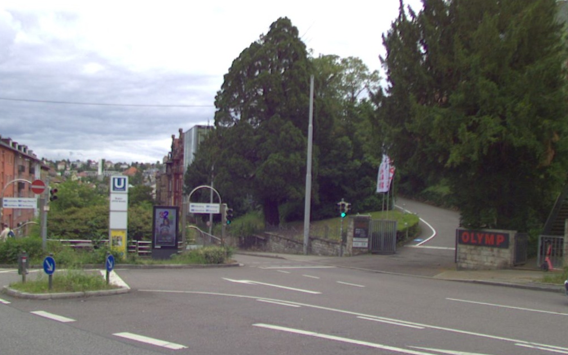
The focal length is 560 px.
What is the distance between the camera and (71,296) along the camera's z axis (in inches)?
467

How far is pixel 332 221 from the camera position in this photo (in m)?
52.9

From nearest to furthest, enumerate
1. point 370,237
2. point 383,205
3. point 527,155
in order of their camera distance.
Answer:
point 527,155, point 370,237, point 383,205

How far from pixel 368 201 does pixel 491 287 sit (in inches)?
1416

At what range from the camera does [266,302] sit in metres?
11.8

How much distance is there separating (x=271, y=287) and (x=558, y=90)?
1491 centimetres

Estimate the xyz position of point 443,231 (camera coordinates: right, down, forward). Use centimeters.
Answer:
(1127, 382, 4151)

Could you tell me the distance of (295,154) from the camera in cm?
4877

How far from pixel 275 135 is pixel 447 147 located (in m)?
27.6

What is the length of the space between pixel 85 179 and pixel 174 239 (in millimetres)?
9573

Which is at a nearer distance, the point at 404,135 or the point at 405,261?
the point at 404,135

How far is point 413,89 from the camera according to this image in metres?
24.3

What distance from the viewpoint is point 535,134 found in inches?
843

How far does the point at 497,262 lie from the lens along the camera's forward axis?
80.0ft

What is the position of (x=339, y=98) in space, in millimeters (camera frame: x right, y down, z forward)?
(5279, -7416, 56416)

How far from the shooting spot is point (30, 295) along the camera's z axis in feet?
37.7

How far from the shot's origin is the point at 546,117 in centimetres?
2223

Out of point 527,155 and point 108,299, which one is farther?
point 527,155

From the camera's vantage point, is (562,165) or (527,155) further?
(527,155)

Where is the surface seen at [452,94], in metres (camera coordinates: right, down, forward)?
(6.64, -3.18, 23.60)

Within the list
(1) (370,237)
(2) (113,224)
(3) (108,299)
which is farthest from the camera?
(1) (370,237)

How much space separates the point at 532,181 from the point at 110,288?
1829 cm

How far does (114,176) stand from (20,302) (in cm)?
1274
